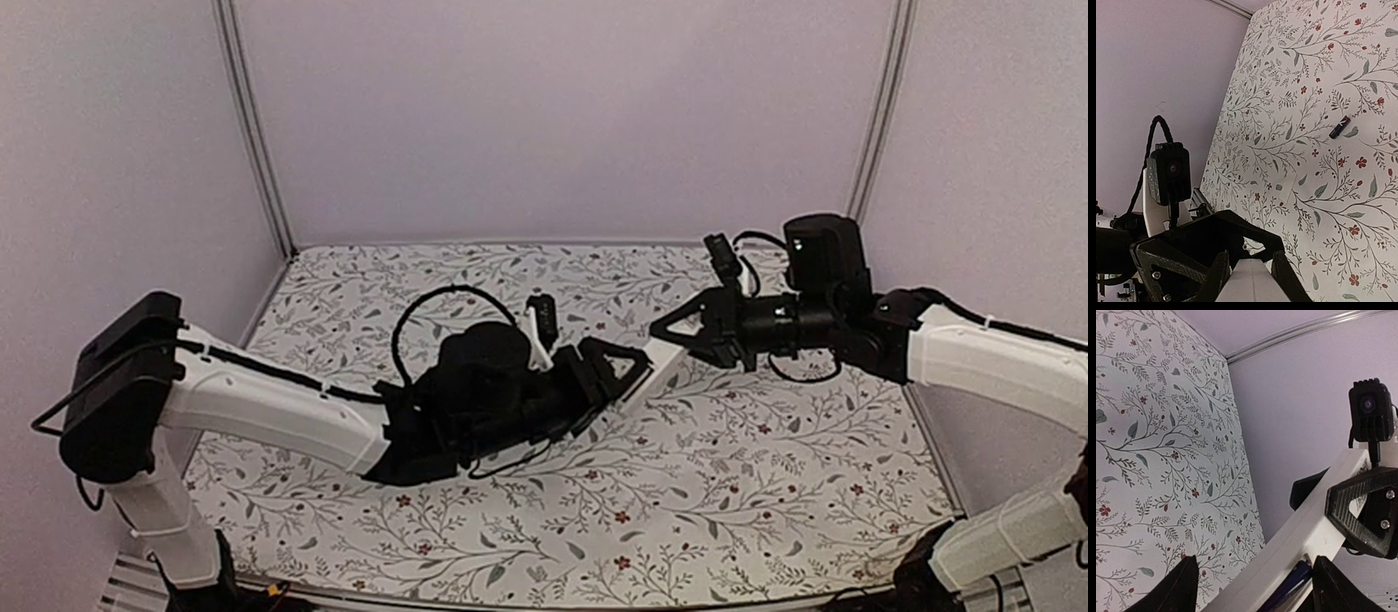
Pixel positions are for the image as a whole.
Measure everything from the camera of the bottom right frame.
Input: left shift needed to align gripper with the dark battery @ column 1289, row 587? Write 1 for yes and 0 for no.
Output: 0
